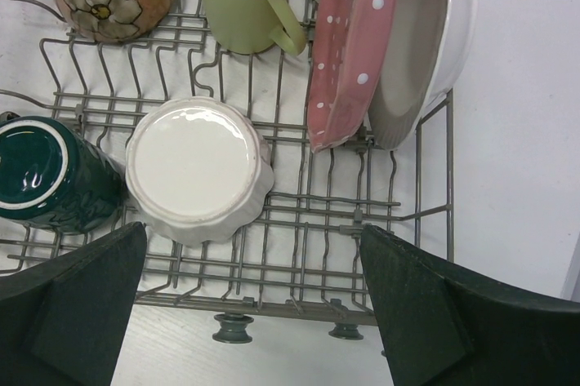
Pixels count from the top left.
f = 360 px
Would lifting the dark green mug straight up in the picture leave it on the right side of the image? no
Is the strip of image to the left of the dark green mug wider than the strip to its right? no
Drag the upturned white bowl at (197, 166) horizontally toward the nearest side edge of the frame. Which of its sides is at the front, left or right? left
